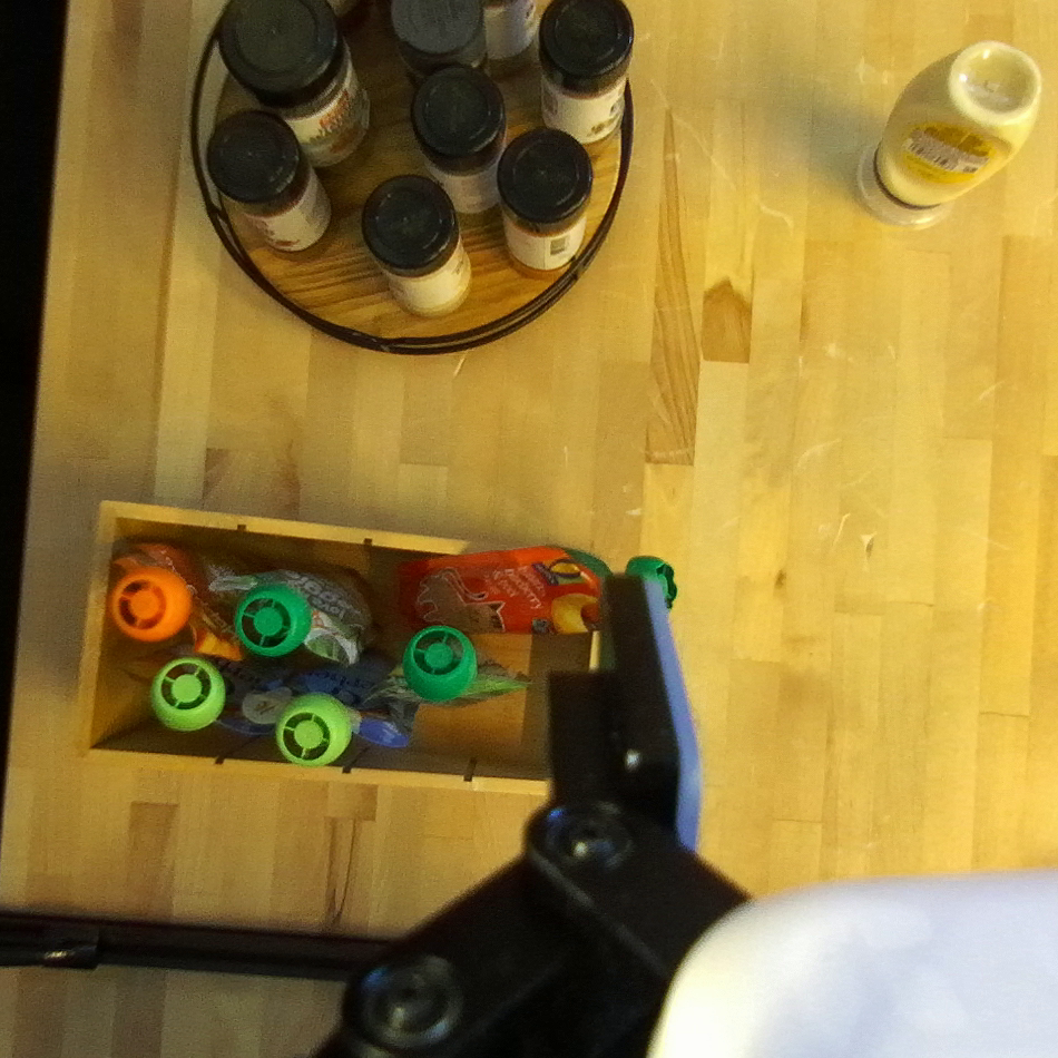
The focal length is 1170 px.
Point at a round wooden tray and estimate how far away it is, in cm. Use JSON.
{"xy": [324, 282], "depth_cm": 65.0}
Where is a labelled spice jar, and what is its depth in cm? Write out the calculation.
Pixel: (584, 40)
Endpoints: (541, 65), (628, 65)
Apparent size = 628 - 541 = 87 px
True size: about 4.1 cm
Distance = focal length * true size / apparent size = 1170 * 4.1 / 87 = 55.1 cm
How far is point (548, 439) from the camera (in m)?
0.673
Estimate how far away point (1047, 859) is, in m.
0.659
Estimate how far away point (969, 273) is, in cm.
67.0
